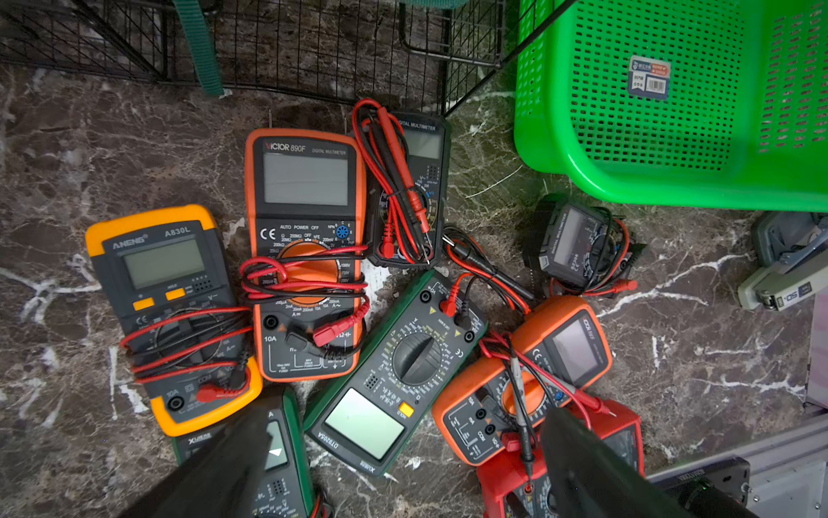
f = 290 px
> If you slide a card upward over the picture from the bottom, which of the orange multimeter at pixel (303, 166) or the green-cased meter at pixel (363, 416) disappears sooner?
the green-cased meter
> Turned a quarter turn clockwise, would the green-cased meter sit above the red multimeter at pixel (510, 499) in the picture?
yes
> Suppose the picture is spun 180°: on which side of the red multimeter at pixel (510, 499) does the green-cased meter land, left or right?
right
